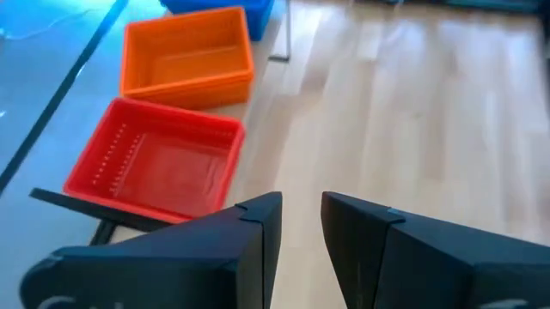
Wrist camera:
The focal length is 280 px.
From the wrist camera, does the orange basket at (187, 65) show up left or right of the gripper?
left

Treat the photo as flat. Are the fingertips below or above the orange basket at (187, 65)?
below

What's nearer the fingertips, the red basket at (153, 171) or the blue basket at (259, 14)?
the red basket

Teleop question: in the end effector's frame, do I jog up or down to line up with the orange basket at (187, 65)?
up

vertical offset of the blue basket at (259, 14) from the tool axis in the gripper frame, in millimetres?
111 mm up

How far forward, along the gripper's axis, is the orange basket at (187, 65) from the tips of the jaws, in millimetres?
around 317 mm

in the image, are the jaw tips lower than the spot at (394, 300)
no

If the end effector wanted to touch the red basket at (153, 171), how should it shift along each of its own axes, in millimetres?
161 mm left, then 74 mm down, then 212 mm forward

